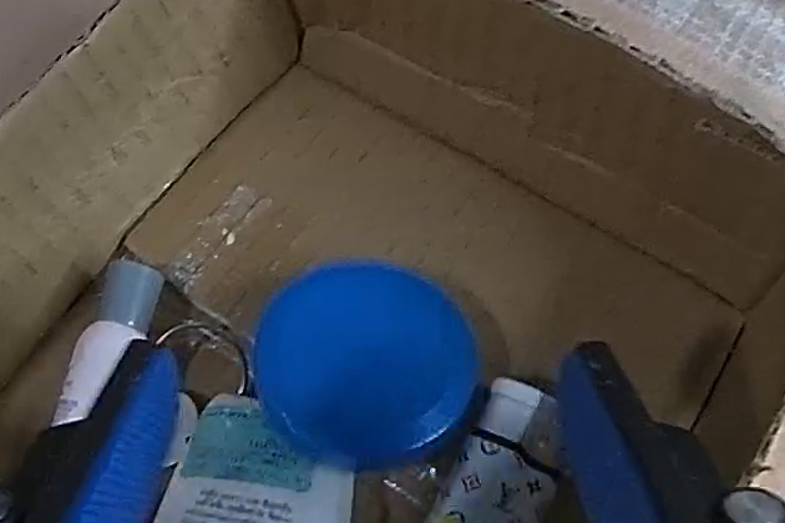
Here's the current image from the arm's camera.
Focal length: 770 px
Query: Is the blue round lid's width bigger than 0.02 m? (Y/N)
Result: Y
Query: What is the distance between the camera and the box?
Result: 0.187 m
Query: In this picture, how far from the camera is the blue round lid?
Result: 0.162 m
Query: Measure the box at (487, 65) to the blue round lid at (365, 364), straight line.
Result: 0.078 m
